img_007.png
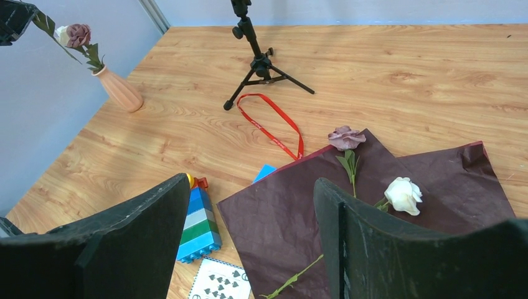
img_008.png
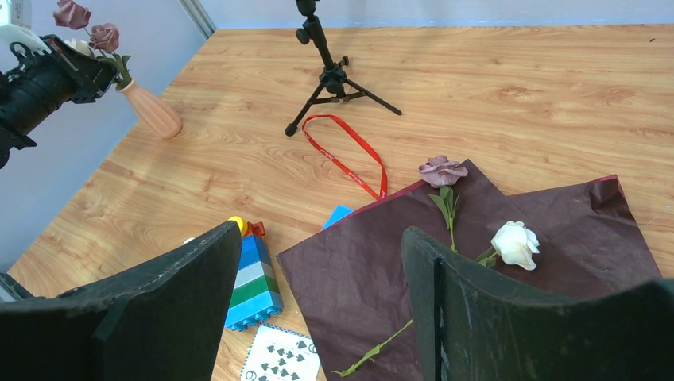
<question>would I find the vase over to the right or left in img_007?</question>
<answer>Left.</answer>
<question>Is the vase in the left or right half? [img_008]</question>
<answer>Left.</answer>
